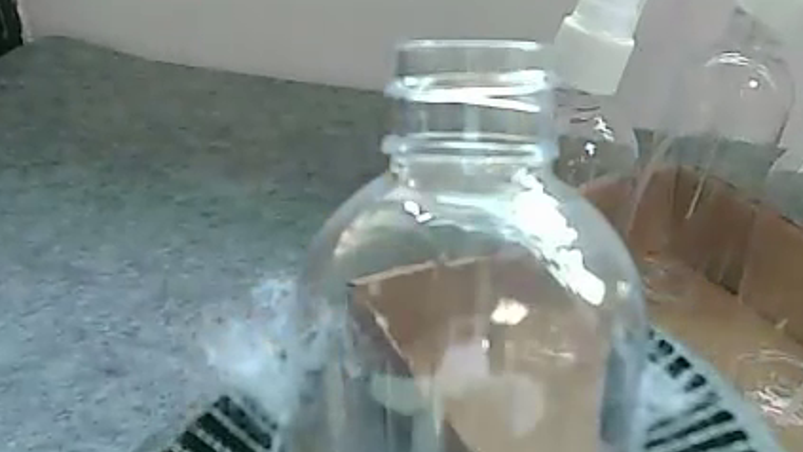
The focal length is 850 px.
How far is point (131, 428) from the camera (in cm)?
29.0
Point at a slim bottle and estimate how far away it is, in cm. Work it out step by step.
Pixel: (731, 103)
Edge pixels: (676, 78), (789, 117)
Span in the image = √((789 − 676)² + (117 − 78)²) = 120 px
Actual span ≈ 4.1 cm
Depth = focal length × actual span / span in the image = 850 × 4.1 / 120 = 29.0 cm
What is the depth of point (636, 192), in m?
0.335
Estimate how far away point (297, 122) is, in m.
0.480
